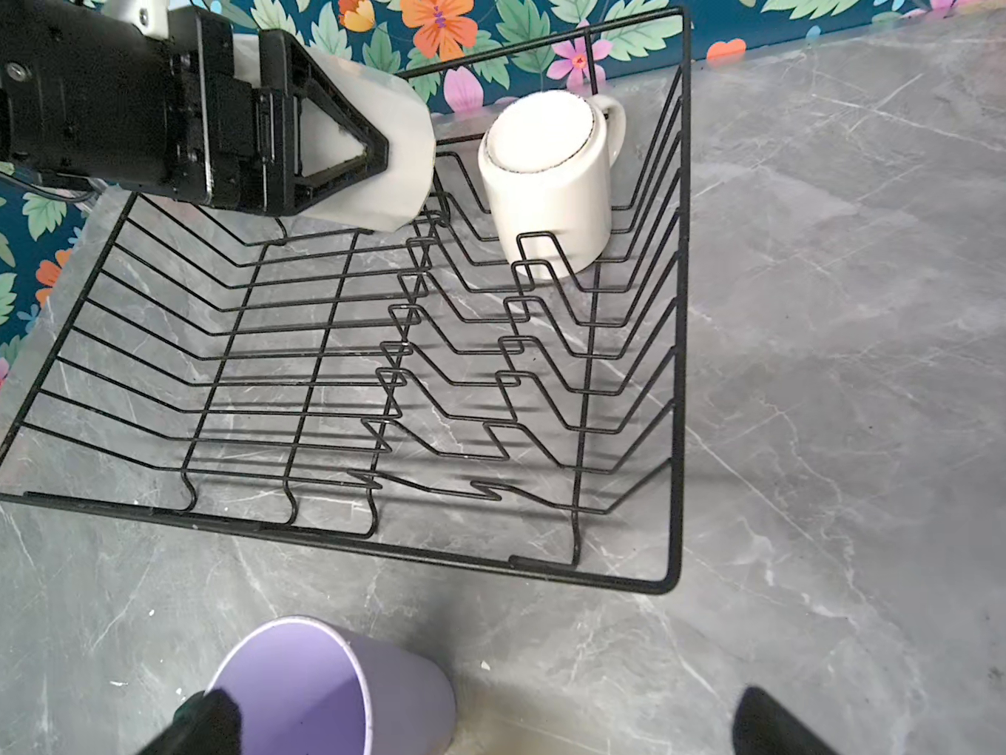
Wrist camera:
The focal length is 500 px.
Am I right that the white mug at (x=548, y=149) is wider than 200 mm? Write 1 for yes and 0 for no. 0
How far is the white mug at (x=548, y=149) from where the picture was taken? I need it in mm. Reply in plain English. Depth: 304 mm.
